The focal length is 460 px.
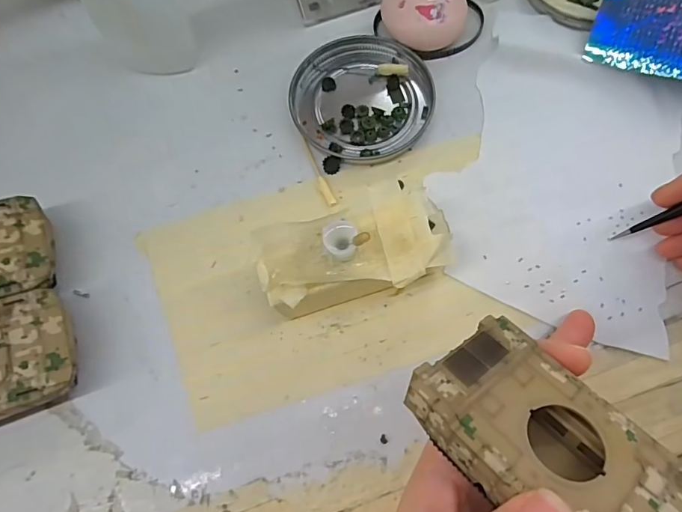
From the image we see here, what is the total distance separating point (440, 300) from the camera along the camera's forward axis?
22.8 cm

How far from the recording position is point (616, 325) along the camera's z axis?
0.211 metres

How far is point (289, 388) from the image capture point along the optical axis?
0.227 metres

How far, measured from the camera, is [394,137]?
260 millimetres

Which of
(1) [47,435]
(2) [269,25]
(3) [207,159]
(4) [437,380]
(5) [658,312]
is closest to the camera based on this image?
(4) [437,380]

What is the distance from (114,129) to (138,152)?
0.021 m

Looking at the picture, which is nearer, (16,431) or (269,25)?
(16,431)

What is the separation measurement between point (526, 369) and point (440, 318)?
77 mm

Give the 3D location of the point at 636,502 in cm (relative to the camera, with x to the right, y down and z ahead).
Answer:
(8.3, 6.9, 11.7)

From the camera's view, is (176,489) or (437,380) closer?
(437,380)

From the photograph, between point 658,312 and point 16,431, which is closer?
point 658,312

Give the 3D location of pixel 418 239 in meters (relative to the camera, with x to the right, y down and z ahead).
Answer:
(0.035, -0.008, 0.204)

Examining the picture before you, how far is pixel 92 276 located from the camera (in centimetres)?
26.0

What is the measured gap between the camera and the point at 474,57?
269 mm

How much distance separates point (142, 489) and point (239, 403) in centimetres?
5.4

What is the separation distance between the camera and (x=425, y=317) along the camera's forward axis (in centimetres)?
22.6

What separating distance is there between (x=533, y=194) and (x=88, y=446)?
24.8 centimetres

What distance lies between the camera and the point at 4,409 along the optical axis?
0.220 meters

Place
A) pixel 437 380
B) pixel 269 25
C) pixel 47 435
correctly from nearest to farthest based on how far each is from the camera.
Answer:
pixel 437 380 < pixel 47 435 < pixel 269 25

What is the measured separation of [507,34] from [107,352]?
280 mm

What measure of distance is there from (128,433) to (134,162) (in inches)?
5.55

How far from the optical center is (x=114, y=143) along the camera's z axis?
282 mm

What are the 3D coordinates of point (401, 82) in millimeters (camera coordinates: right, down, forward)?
(36, -101, 269)
